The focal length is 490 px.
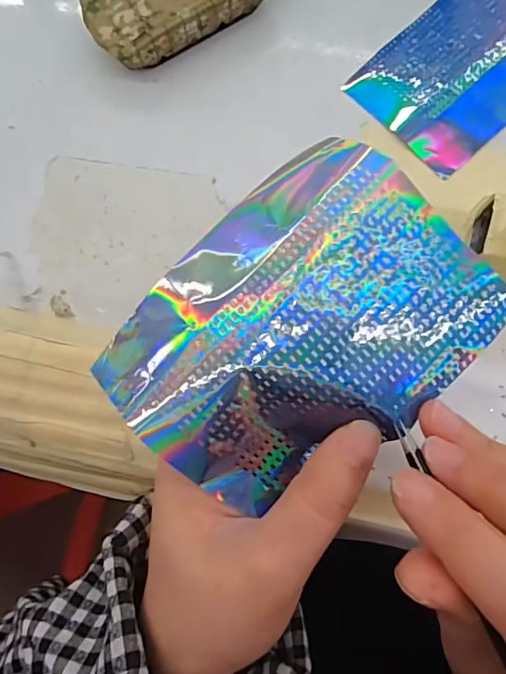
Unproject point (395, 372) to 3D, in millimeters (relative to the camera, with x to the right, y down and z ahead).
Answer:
(47, 12, 161)

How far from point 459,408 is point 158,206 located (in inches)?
7.01

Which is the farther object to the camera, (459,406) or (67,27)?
(67,27)

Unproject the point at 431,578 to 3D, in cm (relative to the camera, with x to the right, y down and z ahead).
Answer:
(4.8, 6.5, 13.3)

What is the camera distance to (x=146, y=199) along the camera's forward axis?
0.839 feet

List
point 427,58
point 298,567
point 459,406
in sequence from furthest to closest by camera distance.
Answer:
point 427,58 → point 459,406 → point 298,567

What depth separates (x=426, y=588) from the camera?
13.2 cm

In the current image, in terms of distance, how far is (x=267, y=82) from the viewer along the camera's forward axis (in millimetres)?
263

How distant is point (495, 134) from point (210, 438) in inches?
8.37

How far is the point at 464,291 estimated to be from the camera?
162mm

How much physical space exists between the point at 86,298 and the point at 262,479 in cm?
13.3

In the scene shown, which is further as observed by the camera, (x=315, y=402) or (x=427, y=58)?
(x=427, y=58)

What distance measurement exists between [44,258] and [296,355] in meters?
0.161

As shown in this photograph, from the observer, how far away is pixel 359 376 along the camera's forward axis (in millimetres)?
160

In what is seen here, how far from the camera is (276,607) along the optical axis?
15.6 cm

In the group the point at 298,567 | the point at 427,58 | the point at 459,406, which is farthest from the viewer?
the point at 427,58

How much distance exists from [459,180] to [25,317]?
0.231m

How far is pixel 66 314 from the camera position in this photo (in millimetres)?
250

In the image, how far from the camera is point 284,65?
26.5cm

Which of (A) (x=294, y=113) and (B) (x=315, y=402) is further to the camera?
(A) (x=294, y=113)

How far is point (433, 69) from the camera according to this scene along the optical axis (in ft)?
0.841

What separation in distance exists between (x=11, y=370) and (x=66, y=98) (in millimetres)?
150

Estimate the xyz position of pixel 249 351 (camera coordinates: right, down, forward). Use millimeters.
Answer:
(-1, 5, 160)
